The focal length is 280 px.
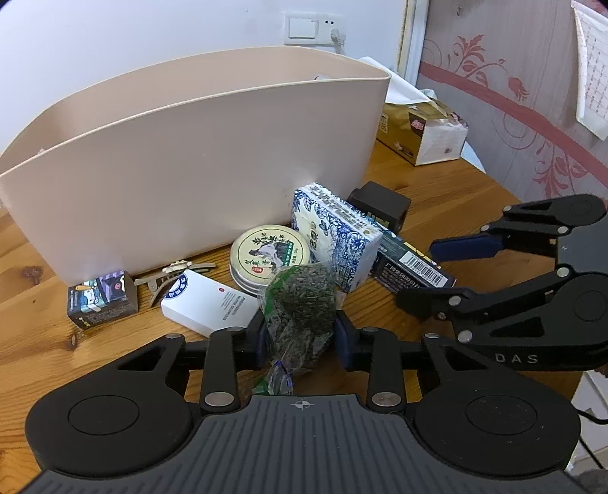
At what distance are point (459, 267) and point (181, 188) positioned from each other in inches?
8.39

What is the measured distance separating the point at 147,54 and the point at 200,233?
49.5cm

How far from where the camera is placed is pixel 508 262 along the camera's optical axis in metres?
0.215

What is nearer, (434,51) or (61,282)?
(61,282)

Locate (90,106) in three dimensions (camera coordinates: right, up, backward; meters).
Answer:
(-0.231, 0.157, -0.214)

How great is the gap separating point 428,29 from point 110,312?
0.955 m

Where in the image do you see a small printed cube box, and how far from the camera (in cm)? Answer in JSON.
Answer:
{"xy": [102, 298], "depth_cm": 14.8}

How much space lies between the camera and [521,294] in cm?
10.7

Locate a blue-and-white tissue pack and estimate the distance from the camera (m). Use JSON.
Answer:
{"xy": [338, 232], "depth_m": 0.174}

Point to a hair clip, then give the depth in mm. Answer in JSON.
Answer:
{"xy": [171, 274], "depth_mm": 181}

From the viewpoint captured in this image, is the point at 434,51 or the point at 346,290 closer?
the point at 346,290

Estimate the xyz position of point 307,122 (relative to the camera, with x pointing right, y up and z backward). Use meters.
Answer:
(0.003, 0.075, -0.156)

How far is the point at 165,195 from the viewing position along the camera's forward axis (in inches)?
5.72

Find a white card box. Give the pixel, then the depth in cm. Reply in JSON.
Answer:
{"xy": [209, 304], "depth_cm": 16.2}

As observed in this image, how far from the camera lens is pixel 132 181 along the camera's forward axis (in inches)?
5.02

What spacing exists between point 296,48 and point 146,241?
0.885 feet

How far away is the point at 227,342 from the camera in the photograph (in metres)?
0.091

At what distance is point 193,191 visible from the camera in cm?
15.3

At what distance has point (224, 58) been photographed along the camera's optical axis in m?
0.263

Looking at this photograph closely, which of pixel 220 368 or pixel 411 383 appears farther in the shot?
pixel 411 383

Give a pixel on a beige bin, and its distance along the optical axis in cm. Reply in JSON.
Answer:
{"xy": [190, 160], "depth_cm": 13.7}

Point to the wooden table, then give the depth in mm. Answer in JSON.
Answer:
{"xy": [437, 179], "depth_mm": 303}

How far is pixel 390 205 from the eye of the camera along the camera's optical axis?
0.683ft
